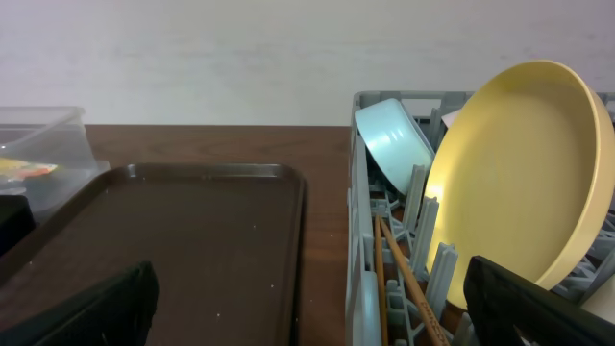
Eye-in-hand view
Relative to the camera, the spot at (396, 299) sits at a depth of 25.7 cm.
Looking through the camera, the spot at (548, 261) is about 17.8 cm away.
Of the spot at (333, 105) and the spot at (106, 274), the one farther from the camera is the spot at (333, 105).
